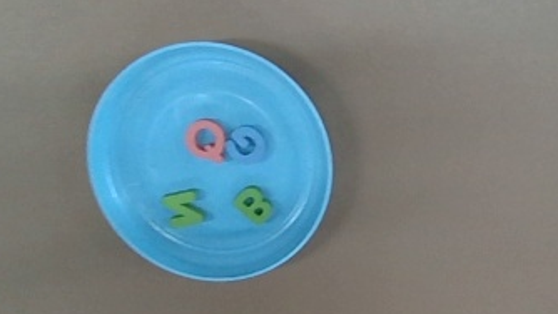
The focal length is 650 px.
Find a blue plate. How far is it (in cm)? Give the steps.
Pixel: (209, 146)
Edge pixels: (121, 73), (297, 249)
Size in the image = √((297 - 121)² + (249 - 73)²) = 249 px
Actual size ≈ 19.6 cm
Distance = focal length · actual size / size in the image = 650 · 19.6 / 249 = 51.2 cm
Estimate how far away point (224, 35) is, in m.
0.509
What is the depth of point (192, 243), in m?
0.560
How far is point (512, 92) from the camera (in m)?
0.515
